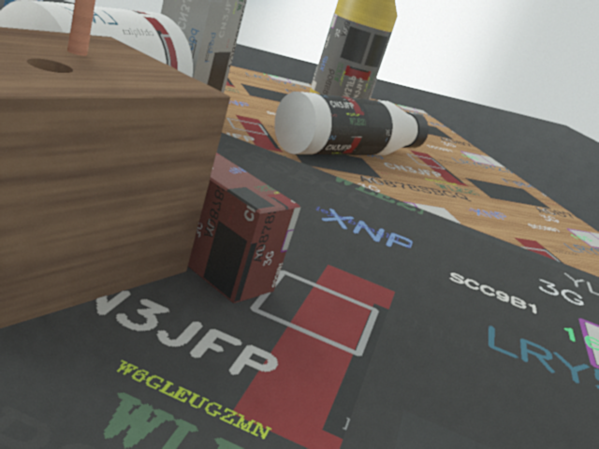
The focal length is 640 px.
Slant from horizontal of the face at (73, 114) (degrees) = 90
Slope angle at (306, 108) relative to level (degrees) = 90
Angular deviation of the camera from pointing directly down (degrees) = 67
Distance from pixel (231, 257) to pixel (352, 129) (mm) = 235
